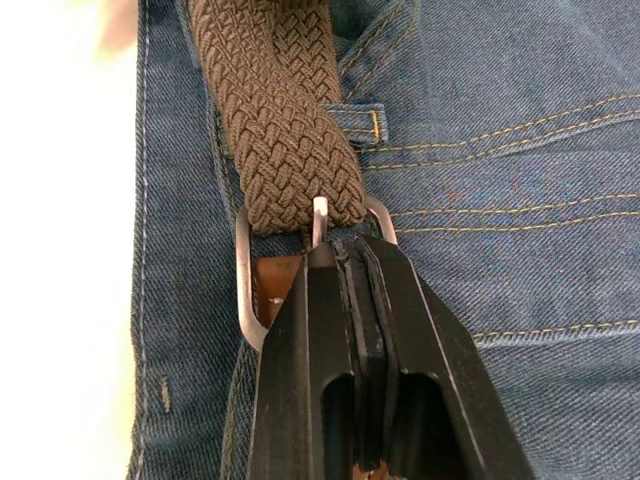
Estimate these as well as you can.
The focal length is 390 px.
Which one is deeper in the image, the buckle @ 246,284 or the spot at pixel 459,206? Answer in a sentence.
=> Comparing how far the spot at pixel 459,206 and the buckle @ 246,284 are from the camera, the farther is the spot at pixel 459,206.
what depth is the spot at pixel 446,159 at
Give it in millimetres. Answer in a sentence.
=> Relative to the camera, the spot at pixel 446,159 sits at a depth of 126 millimeters.
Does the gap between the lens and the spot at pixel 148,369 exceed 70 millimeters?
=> Yes.
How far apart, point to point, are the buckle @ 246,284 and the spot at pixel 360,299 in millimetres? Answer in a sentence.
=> The buckle @ 246,284 and the spot at pixel 360,299 sit about 34 millimeters from each other.
